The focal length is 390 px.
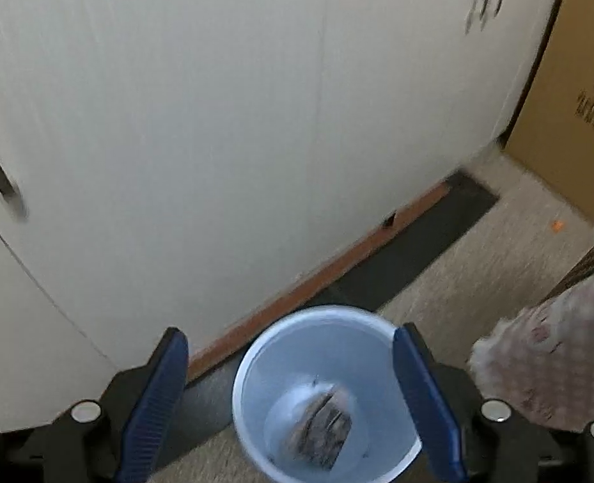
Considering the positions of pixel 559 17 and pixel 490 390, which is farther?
pixel 559 17

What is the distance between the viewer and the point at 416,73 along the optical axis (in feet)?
1.831

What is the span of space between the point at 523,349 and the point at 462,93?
1.854 ft

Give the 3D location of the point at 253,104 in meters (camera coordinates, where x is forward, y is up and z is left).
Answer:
(0.390, 0.142, 0.045)

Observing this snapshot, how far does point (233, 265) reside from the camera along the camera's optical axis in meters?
0.581

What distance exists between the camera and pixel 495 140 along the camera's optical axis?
3.923 ft

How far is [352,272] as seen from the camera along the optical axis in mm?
867

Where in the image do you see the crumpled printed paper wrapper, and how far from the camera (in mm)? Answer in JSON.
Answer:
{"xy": [322, 430], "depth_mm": 608}

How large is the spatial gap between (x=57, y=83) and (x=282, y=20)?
0.215 metres

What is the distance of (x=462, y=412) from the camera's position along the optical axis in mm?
75

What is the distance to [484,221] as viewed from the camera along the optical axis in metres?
0.978

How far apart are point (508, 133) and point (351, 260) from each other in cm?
77.7

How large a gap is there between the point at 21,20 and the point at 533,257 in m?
1.102

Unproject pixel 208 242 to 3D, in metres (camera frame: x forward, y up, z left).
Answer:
(0.499, -0.001, 0.113)

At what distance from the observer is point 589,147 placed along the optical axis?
2.944 ft

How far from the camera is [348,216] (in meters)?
0.740

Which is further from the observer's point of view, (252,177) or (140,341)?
(140,341)

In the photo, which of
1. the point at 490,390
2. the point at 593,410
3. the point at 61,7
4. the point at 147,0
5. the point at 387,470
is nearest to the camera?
the point at 61,7
